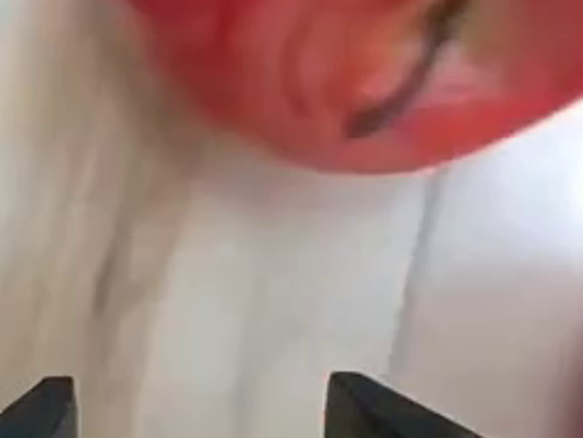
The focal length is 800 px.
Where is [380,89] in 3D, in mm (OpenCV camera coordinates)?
(10, -15, 100)

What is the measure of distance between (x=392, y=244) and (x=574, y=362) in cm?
4.5

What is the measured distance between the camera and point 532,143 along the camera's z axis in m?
0.17

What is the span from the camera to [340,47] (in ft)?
0.31

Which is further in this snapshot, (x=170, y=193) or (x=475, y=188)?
(x=475, y=188)

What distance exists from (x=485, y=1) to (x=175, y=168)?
2.26 inches

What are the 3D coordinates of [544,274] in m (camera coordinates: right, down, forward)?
(0.047, 0.011, 0.165)

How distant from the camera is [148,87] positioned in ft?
0.44

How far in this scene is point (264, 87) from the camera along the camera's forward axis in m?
0.10

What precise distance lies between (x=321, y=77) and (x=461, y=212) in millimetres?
68

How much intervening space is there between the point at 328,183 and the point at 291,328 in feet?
0.09

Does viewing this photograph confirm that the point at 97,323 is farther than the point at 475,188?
No

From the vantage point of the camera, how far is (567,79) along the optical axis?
4.27 inches

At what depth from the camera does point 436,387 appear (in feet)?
0.49

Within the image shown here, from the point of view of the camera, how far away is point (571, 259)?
0.17m

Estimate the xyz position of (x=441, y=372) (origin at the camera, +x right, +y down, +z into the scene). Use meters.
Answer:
(0.026, 0.028, 0.151)

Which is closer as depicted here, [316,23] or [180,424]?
[316,23]

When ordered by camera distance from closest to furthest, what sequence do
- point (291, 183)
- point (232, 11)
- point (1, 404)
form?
point (232, 11) → point (1, 404) → point (291, 183)

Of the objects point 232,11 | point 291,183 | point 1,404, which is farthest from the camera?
point 291,183

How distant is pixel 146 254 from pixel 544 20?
6.5 cm

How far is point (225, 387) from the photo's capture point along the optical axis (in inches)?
5.16

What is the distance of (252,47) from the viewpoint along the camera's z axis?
0.09 m

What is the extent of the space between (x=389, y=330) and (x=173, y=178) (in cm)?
4.8
